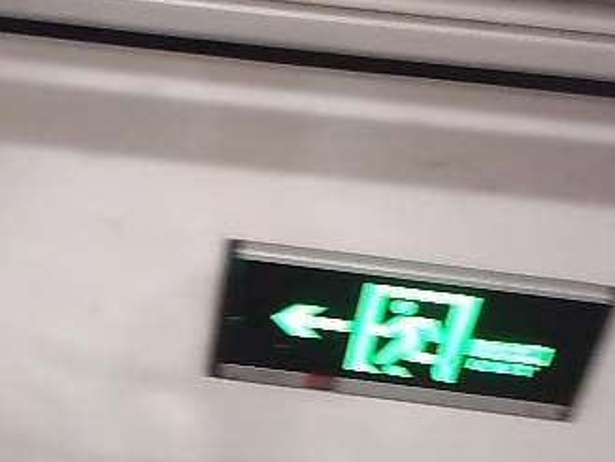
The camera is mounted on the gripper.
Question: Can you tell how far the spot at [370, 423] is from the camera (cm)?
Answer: 83.0cm

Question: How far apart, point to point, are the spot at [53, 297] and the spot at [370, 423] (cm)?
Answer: 33.3cm

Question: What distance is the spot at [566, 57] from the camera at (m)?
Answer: 0.363m

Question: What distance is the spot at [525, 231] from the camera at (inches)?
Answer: 27.1in

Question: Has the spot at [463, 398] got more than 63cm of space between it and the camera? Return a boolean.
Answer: True

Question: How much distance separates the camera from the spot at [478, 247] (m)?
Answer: 0.697m

